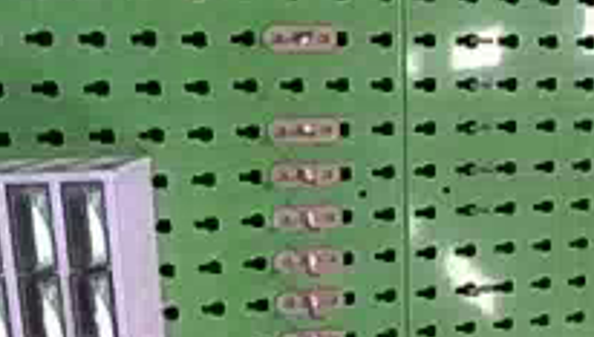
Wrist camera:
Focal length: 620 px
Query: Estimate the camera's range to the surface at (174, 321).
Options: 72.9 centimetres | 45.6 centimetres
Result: 72.9 centimetres
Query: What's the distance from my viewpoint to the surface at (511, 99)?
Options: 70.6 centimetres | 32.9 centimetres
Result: 70.6 centimetres
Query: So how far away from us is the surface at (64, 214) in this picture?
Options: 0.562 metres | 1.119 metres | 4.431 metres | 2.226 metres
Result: 0.562 metres
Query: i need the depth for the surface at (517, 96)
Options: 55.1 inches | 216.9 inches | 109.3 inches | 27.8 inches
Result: 27.8 inches
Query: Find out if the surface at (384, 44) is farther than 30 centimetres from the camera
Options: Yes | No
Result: Yes
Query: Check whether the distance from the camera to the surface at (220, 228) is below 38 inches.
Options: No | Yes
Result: Yes
